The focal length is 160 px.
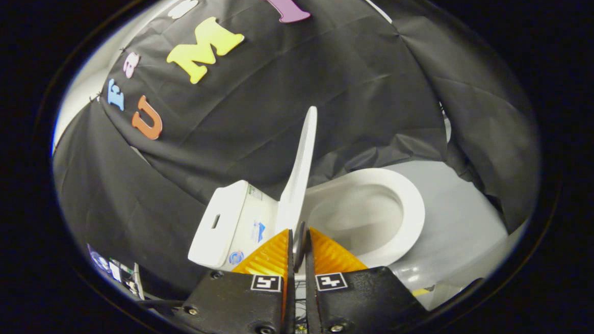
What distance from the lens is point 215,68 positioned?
2.040ft

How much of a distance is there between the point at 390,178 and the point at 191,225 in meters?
1.41

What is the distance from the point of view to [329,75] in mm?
699

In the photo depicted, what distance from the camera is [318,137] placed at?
98.4 cm

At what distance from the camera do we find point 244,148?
1.04 m

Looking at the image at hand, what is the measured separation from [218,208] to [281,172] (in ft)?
2.31

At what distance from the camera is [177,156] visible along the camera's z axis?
1.05 metres

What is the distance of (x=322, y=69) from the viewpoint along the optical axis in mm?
674

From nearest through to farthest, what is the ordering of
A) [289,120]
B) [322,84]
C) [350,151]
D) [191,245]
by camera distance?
[191,245], [322,84], [289,120], [350,151]

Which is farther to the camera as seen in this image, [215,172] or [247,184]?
[215,172]

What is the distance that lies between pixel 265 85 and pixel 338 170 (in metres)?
0.81

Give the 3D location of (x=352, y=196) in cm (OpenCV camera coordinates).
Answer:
(18.3, 11.2, 51.3)

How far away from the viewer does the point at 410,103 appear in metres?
0.68

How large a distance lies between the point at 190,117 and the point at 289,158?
749 millimetres

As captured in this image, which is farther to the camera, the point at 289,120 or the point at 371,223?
the point at 289,120

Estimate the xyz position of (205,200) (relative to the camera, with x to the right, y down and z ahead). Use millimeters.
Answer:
(-811, 344, 1263)

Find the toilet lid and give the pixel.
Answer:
[301,172]

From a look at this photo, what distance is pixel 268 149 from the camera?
104.9 cm
